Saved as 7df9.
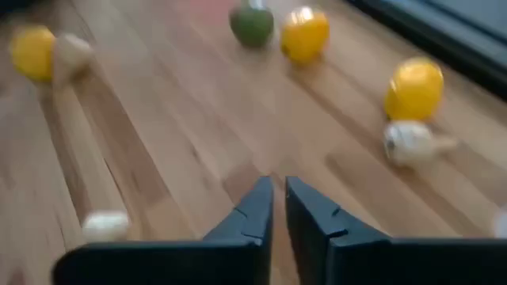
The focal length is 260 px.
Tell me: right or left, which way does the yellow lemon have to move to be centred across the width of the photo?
Right
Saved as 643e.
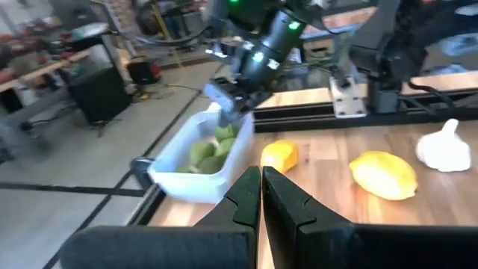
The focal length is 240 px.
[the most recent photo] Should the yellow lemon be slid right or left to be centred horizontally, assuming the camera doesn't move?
Left
